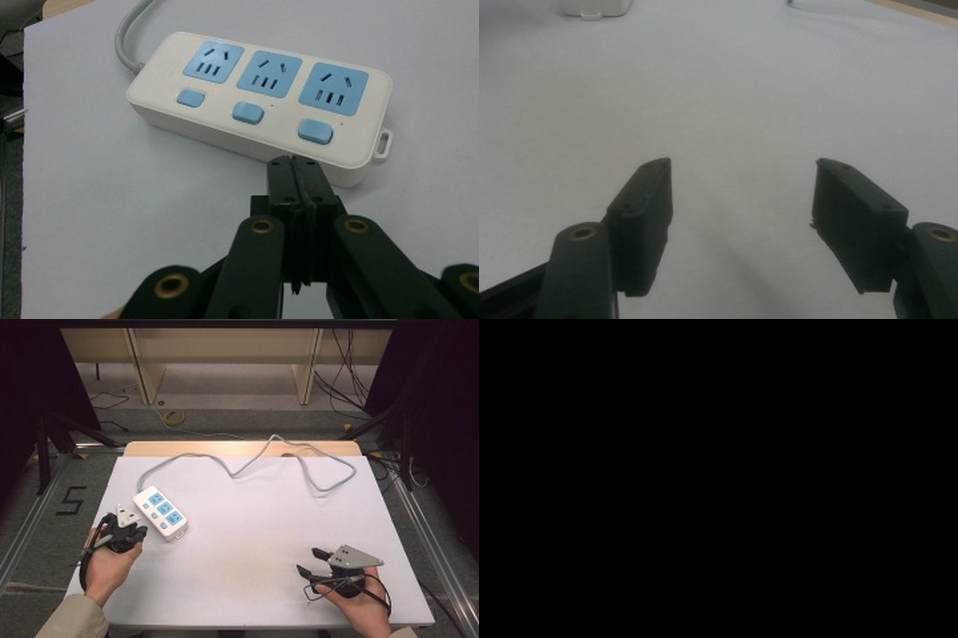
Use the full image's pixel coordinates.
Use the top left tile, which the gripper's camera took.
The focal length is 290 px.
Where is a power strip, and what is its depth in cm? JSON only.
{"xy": [262, 111], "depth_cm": 17.1}
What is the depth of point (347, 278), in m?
0.064
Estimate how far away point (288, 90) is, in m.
0.176
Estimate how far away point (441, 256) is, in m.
0.152
